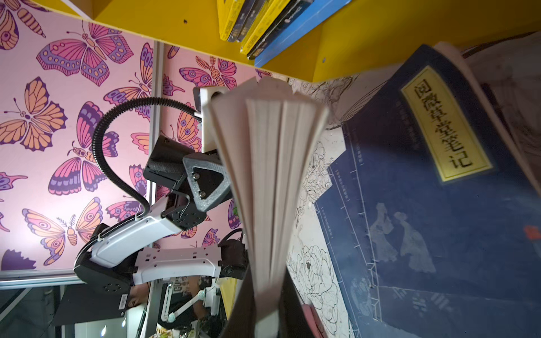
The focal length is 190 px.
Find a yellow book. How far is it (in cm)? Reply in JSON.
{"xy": [263, 22], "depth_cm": 23.2}
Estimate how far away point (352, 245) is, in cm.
24.6
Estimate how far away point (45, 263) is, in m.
0.682
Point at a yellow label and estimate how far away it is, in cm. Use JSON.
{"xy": [461, 159], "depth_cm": 14.8}
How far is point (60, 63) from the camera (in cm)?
58.5
